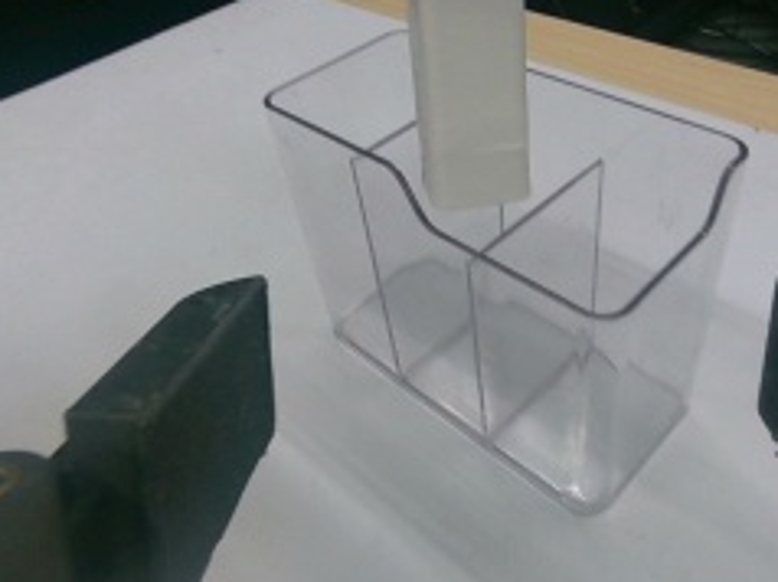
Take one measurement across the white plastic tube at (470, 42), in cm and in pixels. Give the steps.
True span: about 2.1 cm
Edges: (412, 49), (525, 37)
Span in pixels = sqrt((525 - 412)^2 + (49 - 37)^2) = 114 px
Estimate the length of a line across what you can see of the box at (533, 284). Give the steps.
True span: about 13.0 cm
Edges: (303, 220), (703, 332)
Span in pixels = sqrt((703 - 303)^2 + (332 - 220)^2) = 415 px
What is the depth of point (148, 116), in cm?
42.9
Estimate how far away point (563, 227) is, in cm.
21.0
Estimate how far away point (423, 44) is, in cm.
12.9
